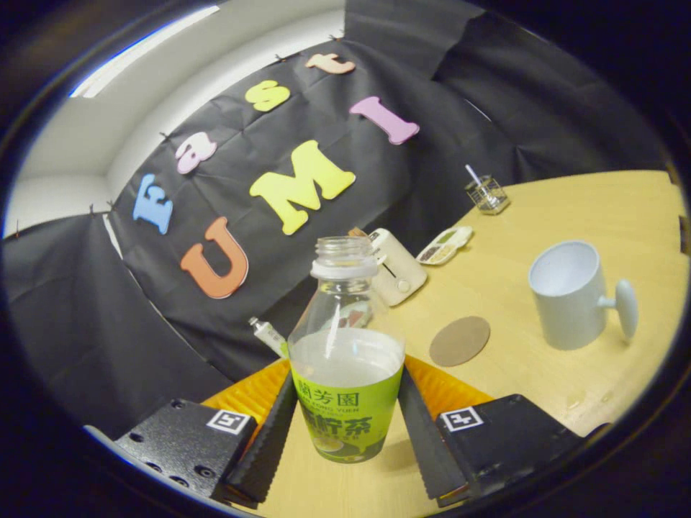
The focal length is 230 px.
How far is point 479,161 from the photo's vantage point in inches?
29.31

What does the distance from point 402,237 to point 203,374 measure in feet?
3.469

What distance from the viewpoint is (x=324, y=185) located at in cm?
80.7

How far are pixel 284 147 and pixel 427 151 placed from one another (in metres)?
0.560

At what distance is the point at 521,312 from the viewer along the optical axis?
0.234 meters

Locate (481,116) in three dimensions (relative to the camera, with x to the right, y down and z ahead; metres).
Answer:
(0.603, -0.744, 0.699)

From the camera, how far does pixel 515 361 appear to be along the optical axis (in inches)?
6.96

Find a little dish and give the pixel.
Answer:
(445,244)

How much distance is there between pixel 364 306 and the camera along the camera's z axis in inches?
3.99

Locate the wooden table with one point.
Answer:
[602, 208]

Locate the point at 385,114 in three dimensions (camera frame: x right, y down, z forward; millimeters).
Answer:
(159, -680, 754)

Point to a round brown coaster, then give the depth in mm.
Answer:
[459,340], 285 mm

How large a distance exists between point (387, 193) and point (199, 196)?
31.51 inches

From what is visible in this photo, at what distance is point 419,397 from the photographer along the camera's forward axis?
0.264 ft

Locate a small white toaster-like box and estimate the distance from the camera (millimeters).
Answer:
(399,272), 510 millimeters

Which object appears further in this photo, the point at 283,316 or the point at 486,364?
the point at 283,316

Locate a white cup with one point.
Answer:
[566,295]

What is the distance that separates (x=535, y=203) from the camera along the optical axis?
1.418 feet

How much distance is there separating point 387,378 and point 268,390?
0.057m

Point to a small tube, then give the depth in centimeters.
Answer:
(268, 336), 57.3 centimeters

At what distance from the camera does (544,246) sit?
292 mm

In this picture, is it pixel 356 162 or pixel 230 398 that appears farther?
pixel 356 162

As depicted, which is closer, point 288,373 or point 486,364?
point 288,373
